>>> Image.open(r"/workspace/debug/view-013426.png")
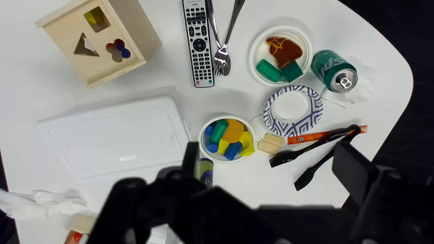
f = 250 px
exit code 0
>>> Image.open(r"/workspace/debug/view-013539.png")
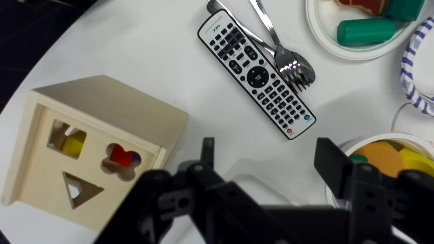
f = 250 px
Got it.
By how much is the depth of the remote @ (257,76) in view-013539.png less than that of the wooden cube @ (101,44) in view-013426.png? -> 105 mm
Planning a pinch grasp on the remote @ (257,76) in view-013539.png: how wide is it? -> 51 mm
